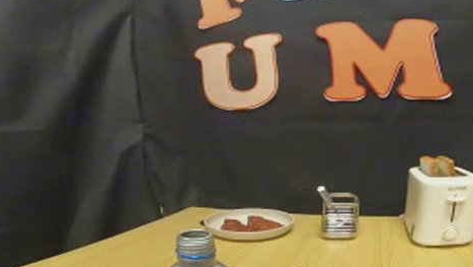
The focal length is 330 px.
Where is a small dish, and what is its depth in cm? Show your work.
Position in the image: (217, 219)
Edges: (203, 224), (292, 224)
Size in the image = 292 - 203 = 89 px
Physical size ≈ 23.0 cm
Distance from the camera = focal length · physical size / size in the image = 330 · 23.0 / 89 = 85.3 cm
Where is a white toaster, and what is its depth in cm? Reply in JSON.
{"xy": [443, 197], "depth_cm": 53.0}
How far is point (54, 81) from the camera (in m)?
1.243
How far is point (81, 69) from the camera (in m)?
1.325
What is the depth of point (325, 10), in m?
0.987
